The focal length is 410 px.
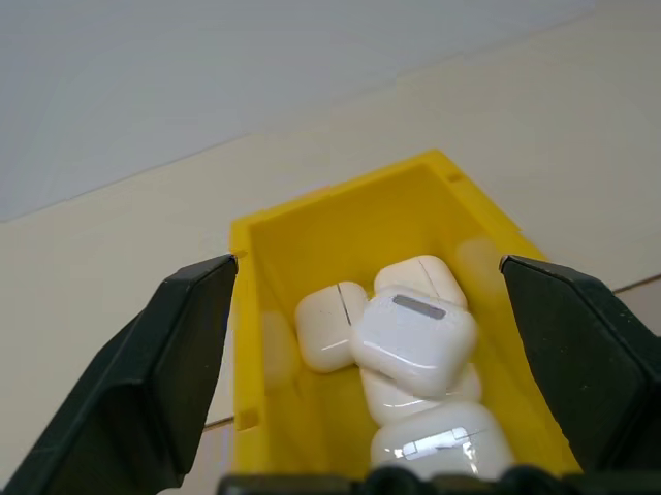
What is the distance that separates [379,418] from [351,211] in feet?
0.310

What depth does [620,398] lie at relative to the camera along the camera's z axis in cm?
6.2

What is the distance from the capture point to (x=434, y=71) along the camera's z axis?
0.472 m

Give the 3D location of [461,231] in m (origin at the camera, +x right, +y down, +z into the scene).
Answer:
(0.056, -0.008, 0.175)

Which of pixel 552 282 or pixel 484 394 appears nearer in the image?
pixel 552 282

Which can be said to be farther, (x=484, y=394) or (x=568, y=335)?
(x=484, y=394)

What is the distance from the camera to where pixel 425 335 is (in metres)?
0.176

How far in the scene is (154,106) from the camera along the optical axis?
44.2 centimetres

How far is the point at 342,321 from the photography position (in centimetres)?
20.3

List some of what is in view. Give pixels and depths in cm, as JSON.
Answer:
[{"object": "white case", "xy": [413, 338], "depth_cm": 17.7}]

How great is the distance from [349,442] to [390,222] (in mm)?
105

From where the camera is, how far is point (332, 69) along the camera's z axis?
0.451m

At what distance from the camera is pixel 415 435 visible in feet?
0.483

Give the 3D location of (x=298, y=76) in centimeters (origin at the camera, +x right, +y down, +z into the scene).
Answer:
(-3.4, -19.2, 44.9)

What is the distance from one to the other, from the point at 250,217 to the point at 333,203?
4.1 cm

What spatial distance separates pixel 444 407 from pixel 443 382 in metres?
0.010

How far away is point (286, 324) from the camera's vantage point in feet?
0.647

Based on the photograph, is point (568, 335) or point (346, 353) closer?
point (568, 335)
